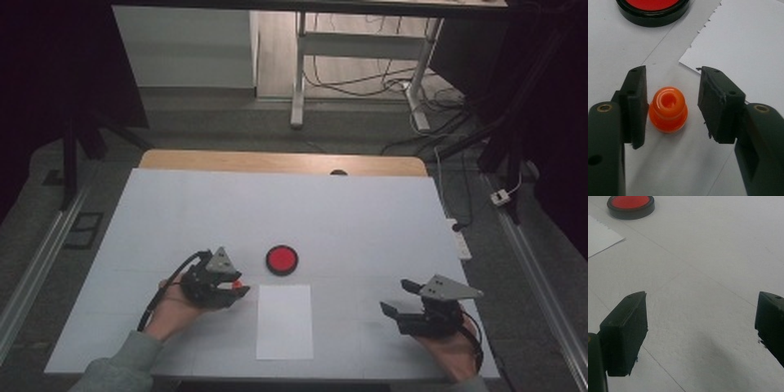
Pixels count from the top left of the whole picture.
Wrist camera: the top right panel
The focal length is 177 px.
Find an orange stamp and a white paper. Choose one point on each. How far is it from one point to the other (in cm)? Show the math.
Orange stamp: pixel (669, 109), depth ≈ 9.7 cm
White paper: pixel (770, 53), depth ≈ 14.3 cm
Offset in the image plane ≈ 9.5 cm
Depth offset = 14.3 - 9.7 = 4.6 cm
Distance = √(offset in the image plane² + depth offset²) = √(9.5² + 4.6²) = 10.6 cm
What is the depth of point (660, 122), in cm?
10.3
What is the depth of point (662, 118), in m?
0.10
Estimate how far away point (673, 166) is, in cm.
11.6
